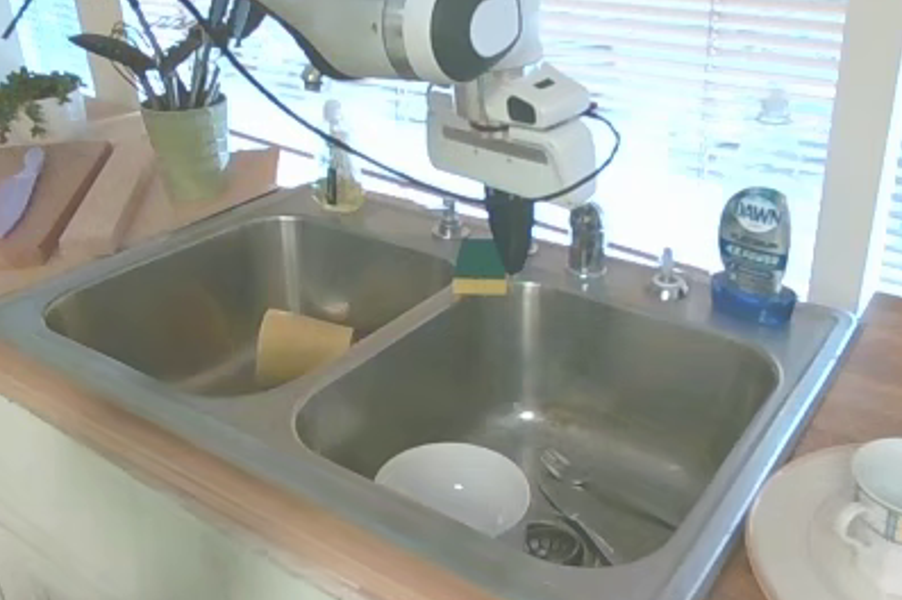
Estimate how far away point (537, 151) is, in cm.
79.9
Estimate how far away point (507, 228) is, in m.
0.881
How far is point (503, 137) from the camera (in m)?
0.826
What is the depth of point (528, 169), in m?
0.814
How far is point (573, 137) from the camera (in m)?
0.776
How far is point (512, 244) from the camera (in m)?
0.885
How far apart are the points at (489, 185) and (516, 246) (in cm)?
6.6
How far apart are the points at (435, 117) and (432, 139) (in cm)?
2.7
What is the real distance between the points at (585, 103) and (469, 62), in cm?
13.4
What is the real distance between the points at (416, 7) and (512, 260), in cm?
30.0
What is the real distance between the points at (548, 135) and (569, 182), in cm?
4.5
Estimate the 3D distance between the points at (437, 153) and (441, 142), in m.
0.017
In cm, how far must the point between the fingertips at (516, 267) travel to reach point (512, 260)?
2.0
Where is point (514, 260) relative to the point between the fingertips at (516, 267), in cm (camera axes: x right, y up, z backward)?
-0.3, 0.7, 2.1
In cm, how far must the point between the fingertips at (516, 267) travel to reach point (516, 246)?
3.6
